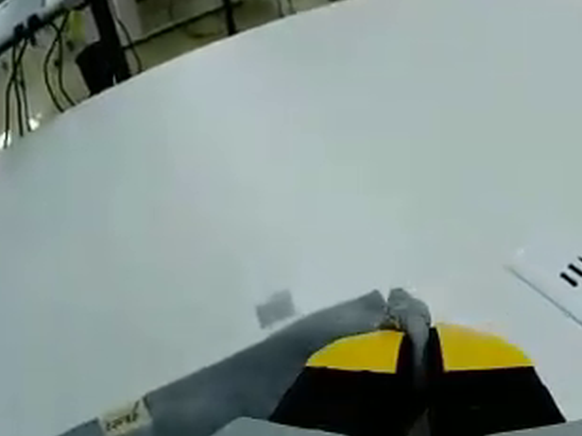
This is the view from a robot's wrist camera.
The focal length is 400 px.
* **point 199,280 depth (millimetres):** 271
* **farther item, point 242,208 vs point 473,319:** point 242,208
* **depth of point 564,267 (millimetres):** 220
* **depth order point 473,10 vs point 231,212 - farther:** point 473,10
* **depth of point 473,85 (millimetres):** 360
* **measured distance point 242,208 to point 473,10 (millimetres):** 458
